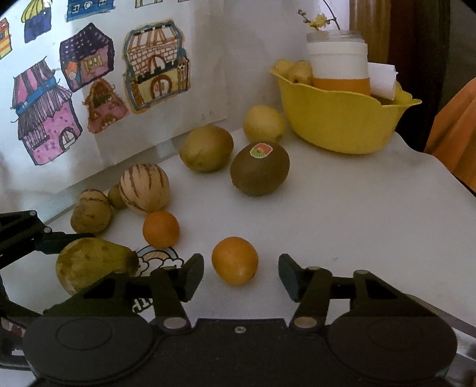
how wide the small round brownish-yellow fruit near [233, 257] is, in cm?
About 3 centimetres.
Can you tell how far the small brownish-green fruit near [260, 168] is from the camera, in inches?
About 8 inches.
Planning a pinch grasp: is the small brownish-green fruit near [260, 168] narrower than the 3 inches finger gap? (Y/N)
Y.
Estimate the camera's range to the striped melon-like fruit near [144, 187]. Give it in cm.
About 19 centimetres.
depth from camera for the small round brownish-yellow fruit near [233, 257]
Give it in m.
About 0.15 metres.
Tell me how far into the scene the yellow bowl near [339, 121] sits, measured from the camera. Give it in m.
About 0.22 metres.
